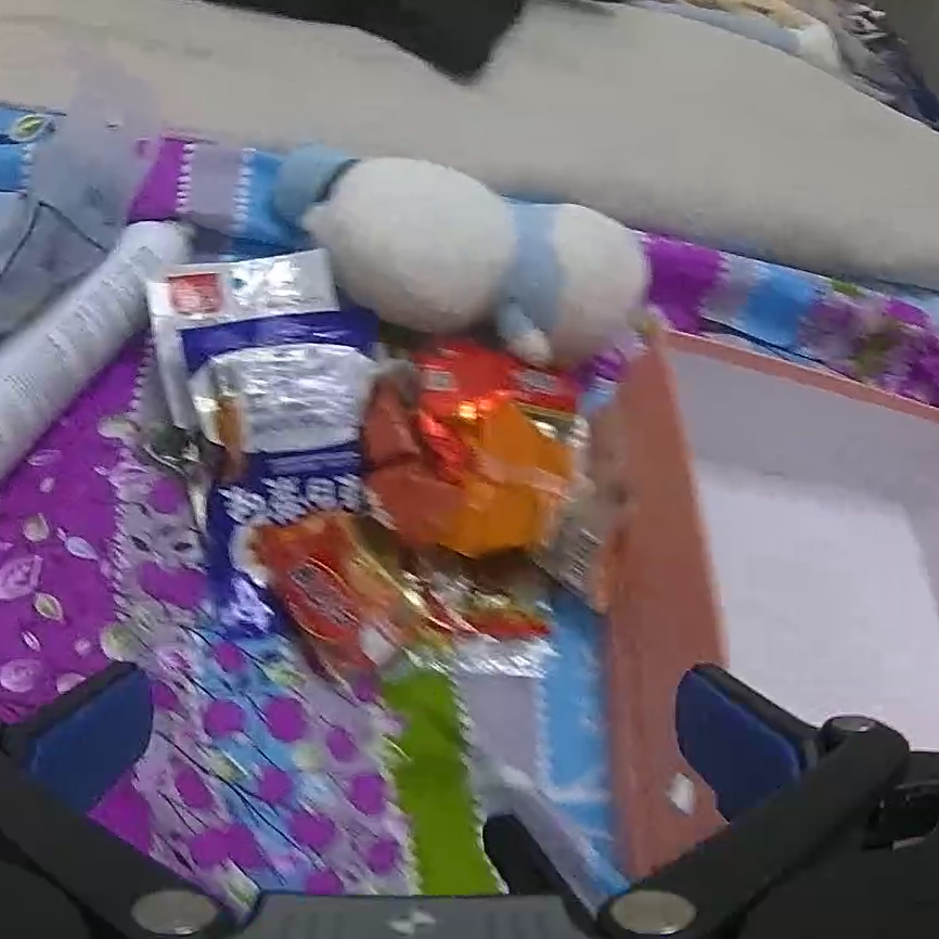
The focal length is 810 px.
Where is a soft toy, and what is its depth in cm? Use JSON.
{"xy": [426, 249], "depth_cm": 49.2}
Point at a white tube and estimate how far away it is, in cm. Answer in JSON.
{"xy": [11, 396], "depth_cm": 40.5}
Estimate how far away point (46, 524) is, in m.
0.416
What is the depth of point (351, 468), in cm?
45.8
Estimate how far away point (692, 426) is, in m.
0.553
